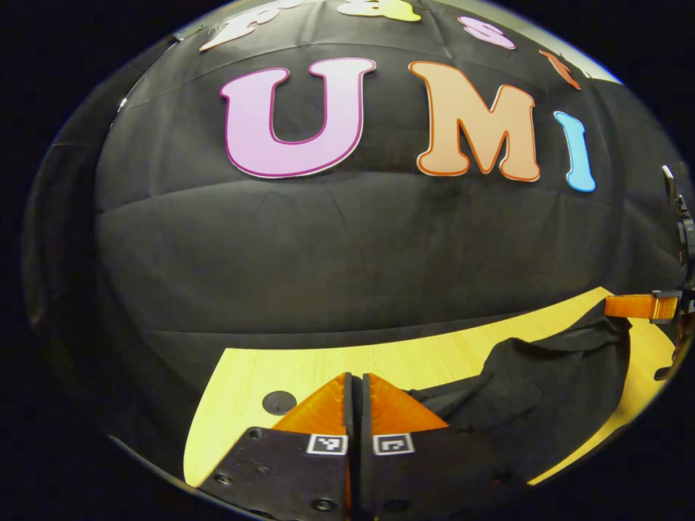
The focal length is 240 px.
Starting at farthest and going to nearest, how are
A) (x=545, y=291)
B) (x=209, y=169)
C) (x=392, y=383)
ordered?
(x=545, y=291)
(x=209, y=169)
(x=392, y=383)

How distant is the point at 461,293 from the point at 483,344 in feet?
0.50

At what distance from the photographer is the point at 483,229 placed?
0.40 metres

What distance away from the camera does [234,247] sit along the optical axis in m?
0.39

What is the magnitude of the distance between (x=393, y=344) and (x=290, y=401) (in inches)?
8.54

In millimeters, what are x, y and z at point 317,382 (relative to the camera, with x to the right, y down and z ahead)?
(-48, 207, 297)

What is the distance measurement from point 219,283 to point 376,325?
1.120ft

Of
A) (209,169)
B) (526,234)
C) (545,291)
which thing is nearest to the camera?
(209,169)

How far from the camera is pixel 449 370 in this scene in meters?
0.30

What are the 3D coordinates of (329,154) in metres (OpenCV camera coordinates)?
(-0.032, -0.200, 0.344)

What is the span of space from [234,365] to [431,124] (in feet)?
1.92

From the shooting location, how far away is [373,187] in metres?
0.36

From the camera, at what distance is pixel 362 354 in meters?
0.36

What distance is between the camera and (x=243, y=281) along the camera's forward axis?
1.347 feet

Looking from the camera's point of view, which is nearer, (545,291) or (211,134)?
(211,134)

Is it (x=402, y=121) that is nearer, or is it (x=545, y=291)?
(x=402, y=121)

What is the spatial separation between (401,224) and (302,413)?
14.41 inches

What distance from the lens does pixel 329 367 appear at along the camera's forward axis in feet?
1.08

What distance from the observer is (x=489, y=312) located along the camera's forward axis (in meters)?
0.47

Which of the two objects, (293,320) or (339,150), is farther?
(293,320)

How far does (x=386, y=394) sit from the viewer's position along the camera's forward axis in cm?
9.7

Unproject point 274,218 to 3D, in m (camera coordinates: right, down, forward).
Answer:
(-0.127, -0.083, 0.377)

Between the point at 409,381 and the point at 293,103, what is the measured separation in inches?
21.77
